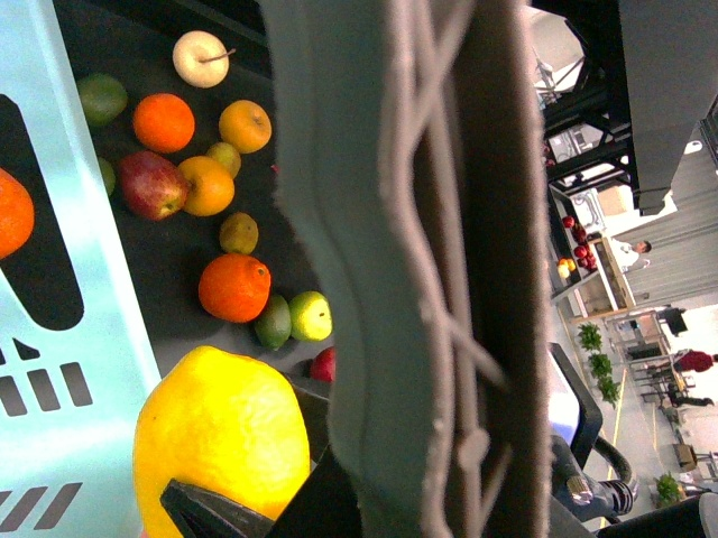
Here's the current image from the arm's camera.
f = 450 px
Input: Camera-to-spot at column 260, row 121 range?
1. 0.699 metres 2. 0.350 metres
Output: 1. 0.699 metres
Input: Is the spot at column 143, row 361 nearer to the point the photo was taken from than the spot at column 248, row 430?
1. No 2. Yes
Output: 1. No
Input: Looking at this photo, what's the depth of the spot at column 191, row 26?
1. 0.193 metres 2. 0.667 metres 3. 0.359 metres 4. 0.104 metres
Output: 2. 0.667 metres
